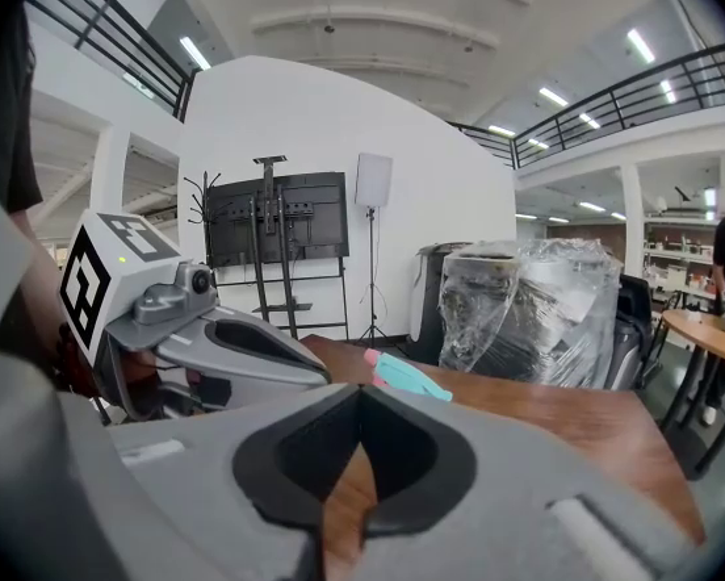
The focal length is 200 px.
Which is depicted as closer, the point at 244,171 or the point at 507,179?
the point at 244,171

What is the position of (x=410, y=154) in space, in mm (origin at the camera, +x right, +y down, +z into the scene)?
(436, -1233, 1563)

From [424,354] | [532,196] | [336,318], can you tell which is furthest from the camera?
[532,196]

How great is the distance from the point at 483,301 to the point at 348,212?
4.223 ft

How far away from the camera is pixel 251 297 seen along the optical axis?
1.568 metres

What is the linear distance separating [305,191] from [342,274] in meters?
0.707

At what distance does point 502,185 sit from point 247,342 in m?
2.675

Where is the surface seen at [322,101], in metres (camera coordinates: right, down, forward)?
(-0.356, -1.662, 1.333)

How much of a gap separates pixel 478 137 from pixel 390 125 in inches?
114.73

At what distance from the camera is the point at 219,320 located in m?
0.132

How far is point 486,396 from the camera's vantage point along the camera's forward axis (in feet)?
1.149

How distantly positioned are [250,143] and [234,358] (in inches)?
76.66

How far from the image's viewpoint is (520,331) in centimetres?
47.4

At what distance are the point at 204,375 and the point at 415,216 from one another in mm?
1806

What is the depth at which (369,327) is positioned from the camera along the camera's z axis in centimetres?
175.8

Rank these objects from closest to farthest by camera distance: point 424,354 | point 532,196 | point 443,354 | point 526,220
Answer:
1. point 443,354
2. point 424,354
3. point 532,196
4. point 526,220

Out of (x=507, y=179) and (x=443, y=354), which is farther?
(x=507, y=179)

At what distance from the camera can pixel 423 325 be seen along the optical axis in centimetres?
147.4

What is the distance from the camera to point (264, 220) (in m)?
1.292

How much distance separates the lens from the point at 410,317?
5.986 feet

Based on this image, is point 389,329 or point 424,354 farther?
point 389,329

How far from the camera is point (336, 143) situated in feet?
4.668

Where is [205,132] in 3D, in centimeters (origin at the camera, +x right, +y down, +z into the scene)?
(-141.3, -141.0, 120.5)
